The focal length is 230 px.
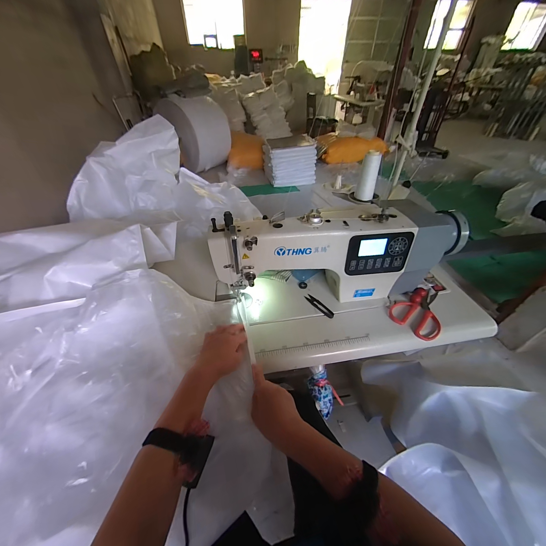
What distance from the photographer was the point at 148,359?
49.4 centimetres

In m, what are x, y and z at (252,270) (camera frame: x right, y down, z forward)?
(-0.048, -0.005, 0.534)

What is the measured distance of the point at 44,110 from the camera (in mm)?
1677

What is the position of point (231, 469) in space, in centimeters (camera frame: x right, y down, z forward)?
(-7.0, 32.9, 38.9)

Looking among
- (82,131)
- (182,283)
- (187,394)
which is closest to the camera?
(187,394)

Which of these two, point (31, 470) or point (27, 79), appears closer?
point (31, 470)

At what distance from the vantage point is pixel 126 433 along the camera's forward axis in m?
0.419

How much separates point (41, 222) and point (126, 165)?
100.5 cm

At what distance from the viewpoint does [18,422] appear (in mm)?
432

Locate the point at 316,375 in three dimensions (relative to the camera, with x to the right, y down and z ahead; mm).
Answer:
(132, 312, 703)

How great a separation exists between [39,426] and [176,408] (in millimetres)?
324

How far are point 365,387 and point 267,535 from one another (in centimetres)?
67.7

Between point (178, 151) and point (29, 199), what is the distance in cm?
112.3

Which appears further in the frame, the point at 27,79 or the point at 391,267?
the point at 27,79

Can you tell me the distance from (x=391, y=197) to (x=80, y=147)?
98.36 inches

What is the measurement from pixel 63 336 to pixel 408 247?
0.789 m

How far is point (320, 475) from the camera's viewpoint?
1.102ft

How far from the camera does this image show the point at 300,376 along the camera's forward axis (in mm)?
1105

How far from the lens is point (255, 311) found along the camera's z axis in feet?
2.104

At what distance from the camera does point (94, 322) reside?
48.1 cm

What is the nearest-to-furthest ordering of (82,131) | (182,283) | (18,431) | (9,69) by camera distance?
(18,431), (182,283), (9,69), (82,131)

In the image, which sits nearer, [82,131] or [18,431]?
[18,431]

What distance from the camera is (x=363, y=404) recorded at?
1130 millimetres
